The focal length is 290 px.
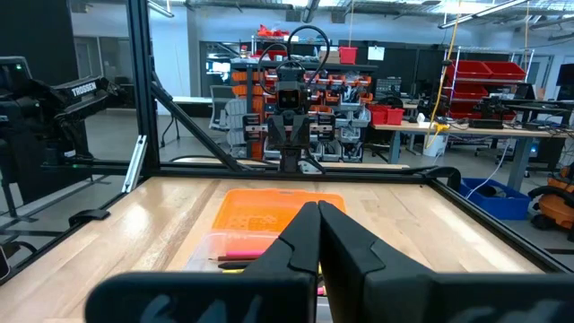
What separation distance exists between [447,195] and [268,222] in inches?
17.09

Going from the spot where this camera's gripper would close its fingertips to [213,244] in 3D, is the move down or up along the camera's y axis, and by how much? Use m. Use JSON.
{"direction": "down", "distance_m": 0.107}

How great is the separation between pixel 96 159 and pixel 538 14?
6.079 m

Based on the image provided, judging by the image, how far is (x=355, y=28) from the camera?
15.125 ft

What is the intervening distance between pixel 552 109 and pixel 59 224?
4.752m

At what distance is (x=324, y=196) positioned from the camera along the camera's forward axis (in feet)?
1.962

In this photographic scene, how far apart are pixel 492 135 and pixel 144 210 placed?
2598 mm

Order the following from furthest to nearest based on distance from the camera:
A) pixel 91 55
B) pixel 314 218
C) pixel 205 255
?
pixel 91 55 > pixel 205 255 > pixel 314 218

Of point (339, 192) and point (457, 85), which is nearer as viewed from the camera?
point (339, 192)

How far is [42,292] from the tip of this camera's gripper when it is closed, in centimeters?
39.8

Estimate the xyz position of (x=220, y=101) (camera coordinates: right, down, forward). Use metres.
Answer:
(-0.854, -0.770, 3.651)

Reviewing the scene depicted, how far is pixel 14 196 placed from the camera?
225.6 cm

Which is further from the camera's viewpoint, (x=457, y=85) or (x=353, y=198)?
(x=457, y=85)

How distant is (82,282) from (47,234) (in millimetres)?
2201

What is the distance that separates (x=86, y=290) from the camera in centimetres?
34.5

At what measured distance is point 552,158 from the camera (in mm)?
3314

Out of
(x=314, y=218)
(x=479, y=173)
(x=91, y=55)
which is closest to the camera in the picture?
(x=314, y=218)

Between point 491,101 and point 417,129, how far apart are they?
4.756 feet

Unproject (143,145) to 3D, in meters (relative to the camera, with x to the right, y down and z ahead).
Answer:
(-0.347, -0.042, 0.697)

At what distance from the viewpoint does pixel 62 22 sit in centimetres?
257.0

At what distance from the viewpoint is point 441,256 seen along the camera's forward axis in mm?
441

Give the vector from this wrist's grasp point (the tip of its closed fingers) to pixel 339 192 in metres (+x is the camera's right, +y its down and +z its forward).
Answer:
(0.108, 0.049, 0.566)

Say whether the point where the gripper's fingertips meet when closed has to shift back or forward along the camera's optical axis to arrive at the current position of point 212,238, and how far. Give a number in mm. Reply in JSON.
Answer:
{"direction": "forward", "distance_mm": 342}

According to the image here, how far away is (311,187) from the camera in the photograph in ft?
2.294

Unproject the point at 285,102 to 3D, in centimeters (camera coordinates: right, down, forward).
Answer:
(-0.5, -11.9, 57.6)

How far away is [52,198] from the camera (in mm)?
2538

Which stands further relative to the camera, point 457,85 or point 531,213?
point 457,85
